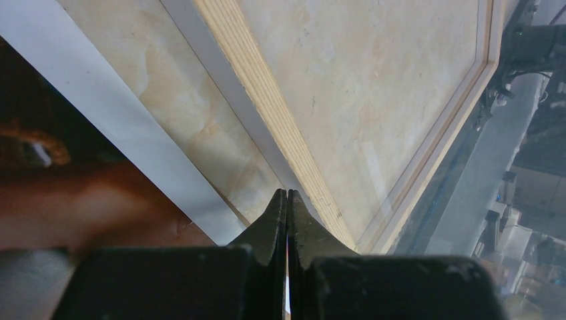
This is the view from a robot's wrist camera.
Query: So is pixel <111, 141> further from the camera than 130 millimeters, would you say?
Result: No
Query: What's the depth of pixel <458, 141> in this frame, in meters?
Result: 0.397 meters
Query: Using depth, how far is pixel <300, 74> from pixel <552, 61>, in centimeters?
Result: 44.2 centimeters
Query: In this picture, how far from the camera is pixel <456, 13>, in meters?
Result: 0.284 meters
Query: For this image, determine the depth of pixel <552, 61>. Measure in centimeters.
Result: 39.7 centimeters
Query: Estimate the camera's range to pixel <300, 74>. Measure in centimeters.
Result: 15.8 centimeters
